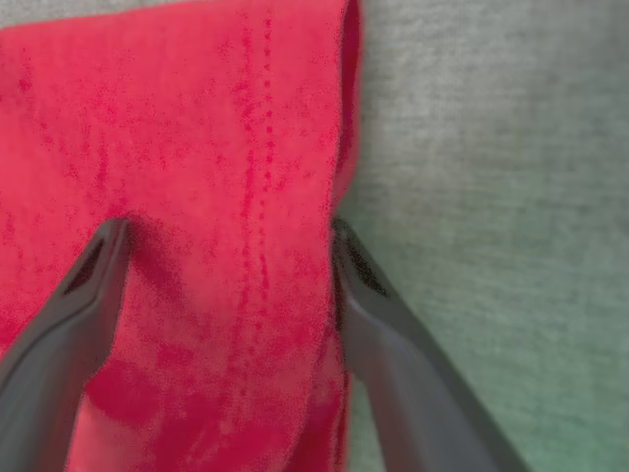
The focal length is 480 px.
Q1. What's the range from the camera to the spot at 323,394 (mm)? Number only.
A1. 101

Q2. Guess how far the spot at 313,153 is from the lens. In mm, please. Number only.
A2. 88

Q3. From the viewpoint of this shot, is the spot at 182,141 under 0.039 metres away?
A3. no

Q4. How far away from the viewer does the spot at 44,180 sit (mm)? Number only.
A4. 109

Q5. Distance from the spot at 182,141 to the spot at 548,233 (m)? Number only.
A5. 0.069

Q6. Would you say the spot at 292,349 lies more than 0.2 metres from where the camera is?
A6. no

